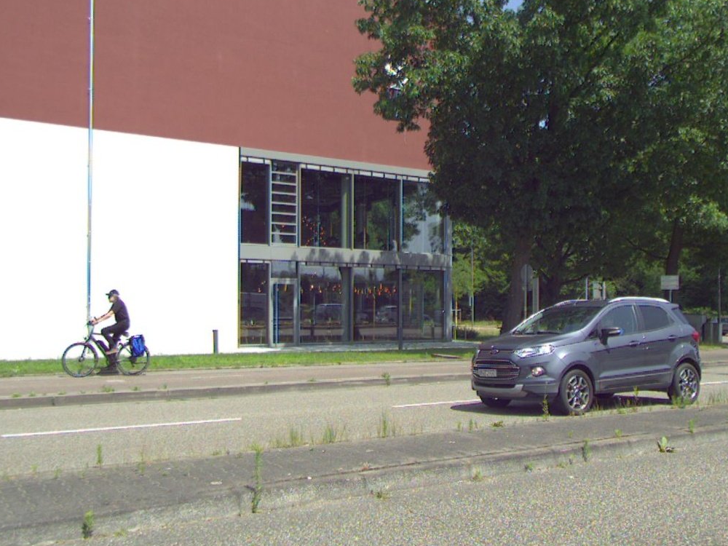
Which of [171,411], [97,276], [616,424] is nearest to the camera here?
[616,424]

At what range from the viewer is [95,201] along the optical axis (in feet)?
77.8

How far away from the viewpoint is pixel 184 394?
515 inches

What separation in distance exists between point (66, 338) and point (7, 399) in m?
12.0

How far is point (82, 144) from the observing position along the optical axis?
23.6 metres

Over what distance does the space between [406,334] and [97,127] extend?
14544 mm

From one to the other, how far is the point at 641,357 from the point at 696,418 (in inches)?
119

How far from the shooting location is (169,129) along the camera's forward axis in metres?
25.2

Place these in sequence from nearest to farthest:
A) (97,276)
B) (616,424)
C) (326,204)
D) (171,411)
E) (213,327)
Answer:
(616,424) → (171,411) → (97,276) → (213,327) → (326,204)

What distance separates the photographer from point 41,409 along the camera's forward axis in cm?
1097

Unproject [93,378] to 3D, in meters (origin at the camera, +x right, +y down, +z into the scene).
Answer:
(-5.21, 1.96, 13.56)

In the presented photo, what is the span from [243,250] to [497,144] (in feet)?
33.2

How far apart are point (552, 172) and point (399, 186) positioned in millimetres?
9100

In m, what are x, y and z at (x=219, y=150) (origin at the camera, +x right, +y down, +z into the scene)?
(-5.30, -4.32, 26.19)

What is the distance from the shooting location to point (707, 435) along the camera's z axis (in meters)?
7.58

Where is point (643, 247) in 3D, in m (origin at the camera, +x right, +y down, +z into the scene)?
(16.44, -1.41, 43.03)

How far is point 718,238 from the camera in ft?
131

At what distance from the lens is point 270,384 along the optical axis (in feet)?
47.4

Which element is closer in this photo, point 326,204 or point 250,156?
point 250,156

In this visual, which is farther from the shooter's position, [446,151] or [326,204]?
[326,204]

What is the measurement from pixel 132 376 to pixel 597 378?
888 cm

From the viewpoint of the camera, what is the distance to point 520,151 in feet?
72.5

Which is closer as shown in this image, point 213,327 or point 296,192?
point 213,327
